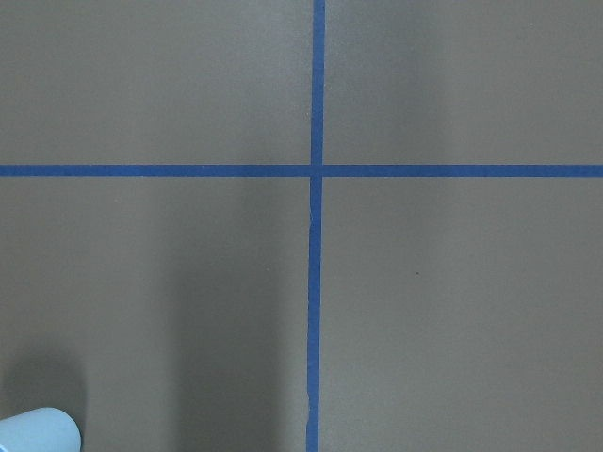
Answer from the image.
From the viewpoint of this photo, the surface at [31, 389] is 36.8 cm away.
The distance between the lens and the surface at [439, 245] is 35.2 cm.
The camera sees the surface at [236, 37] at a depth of 36.9 cm.
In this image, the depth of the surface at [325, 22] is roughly 36.5 cm.
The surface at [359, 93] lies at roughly 36.1 cm from the camera.
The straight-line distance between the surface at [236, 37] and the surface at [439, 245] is 24.3 cm.
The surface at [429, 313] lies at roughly 35.0 cm from the camera.
